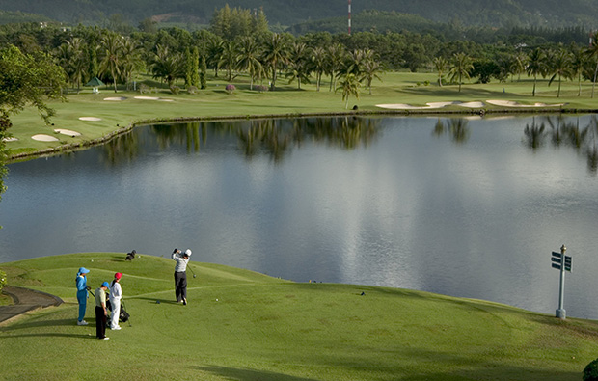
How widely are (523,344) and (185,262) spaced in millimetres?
12578

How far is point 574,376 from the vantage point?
67.9ft

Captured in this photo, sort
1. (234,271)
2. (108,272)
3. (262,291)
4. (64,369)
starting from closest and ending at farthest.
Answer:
(64,369) → (262,291) → (108,272) → (234,271)

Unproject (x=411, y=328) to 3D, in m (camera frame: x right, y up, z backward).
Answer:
(3.85, -4.73, -24.89)

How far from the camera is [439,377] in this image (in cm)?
2020

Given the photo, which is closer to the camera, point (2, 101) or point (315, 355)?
point (315, 355)

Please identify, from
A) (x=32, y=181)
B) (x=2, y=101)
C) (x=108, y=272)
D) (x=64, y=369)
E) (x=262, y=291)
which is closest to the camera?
(x=64, y=369)

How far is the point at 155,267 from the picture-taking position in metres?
38.2

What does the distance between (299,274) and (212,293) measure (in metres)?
14.2

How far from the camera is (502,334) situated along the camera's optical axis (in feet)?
81.8

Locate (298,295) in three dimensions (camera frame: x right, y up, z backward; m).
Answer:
(-0.02, -4.16, -28.70)

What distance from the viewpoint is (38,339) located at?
867 inches

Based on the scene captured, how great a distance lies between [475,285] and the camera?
40.7 metres

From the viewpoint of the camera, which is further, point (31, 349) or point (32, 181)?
point (32, 181)

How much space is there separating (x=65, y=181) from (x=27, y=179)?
4.19 metres

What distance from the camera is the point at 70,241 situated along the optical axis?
49.2 m

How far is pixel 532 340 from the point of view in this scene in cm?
2461

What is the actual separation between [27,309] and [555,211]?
43813 millimetres

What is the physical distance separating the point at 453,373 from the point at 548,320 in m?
8.72

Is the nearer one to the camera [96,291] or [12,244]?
[96,291]

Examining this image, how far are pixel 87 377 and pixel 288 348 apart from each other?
6.49 m

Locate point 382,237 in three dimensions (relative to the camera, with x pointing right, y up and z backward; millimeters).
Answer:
(5723, -3242, -49781)

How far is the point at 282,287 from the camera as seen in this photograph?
30375 mm
